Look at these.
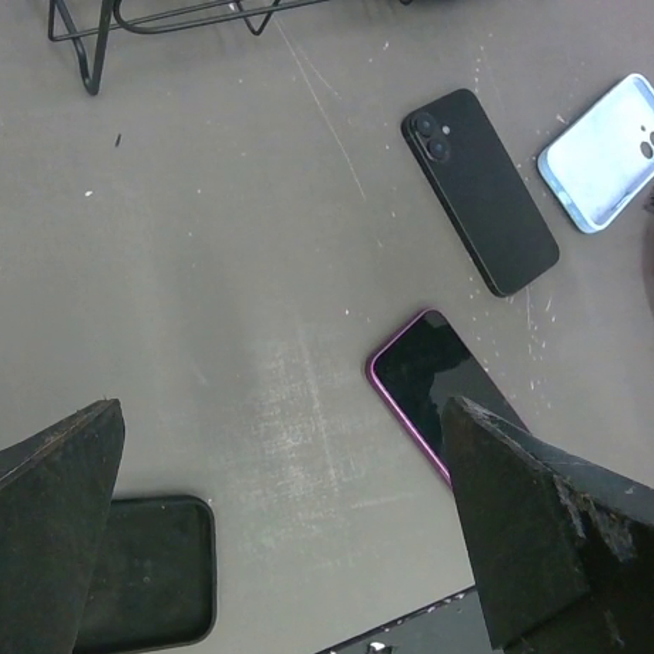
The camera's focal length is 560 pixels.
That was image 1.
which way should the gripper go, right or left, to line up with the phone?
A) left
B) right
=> B
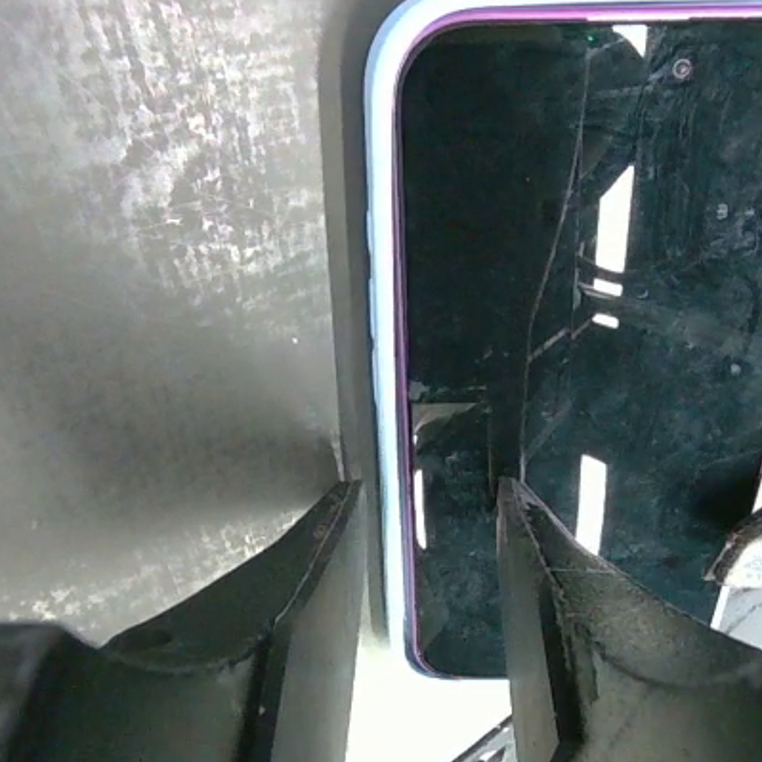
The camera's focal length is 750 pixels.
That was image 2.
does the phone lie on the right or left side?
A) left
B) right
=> B
